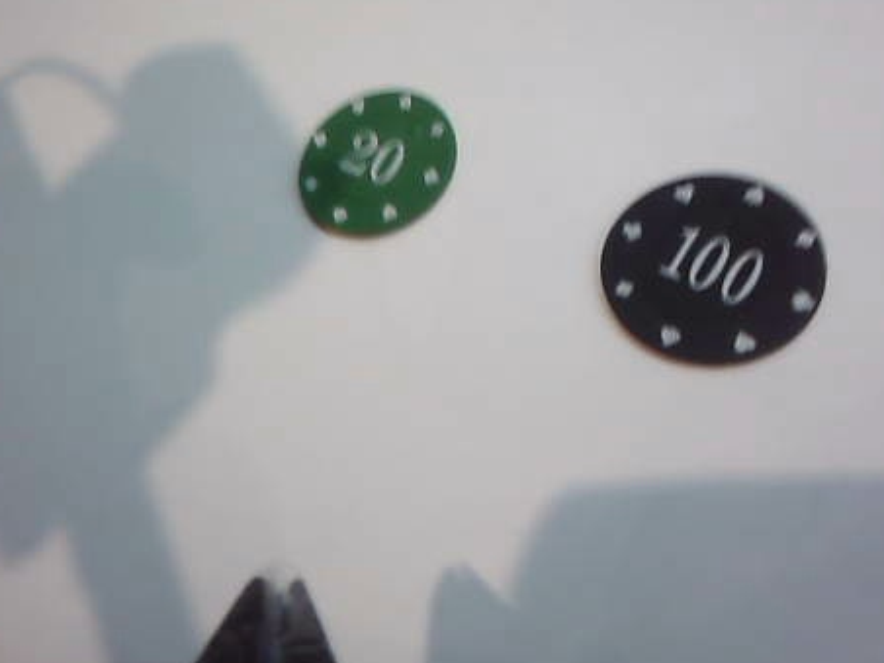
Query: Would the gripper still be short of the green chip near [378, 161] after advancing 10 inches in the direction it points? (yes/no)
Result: No
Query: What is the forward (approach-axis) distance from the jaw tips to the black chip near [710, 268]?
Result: 7.8 centimeters along the approach axis.
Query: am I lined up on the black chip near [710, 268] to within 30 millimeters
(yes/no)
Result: No
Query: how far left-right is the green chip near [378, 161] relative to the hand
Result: About 1.1 centimeters right, I think.
